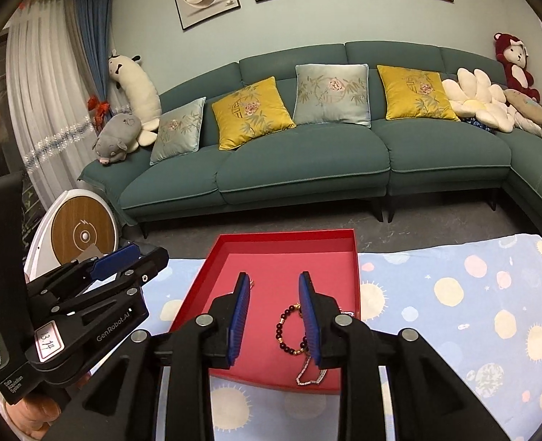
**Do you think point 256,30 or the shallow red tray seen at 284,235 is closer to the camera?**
shallow red tray seen at 284,235

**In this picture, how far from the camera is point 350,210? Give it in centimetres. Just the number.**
107.7

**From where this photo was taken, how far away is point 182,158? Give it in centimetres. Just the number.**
117.8

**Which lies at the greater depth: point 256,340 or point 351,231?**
point 351,231

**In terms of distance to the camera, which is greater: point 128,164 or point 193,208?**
point 128,164

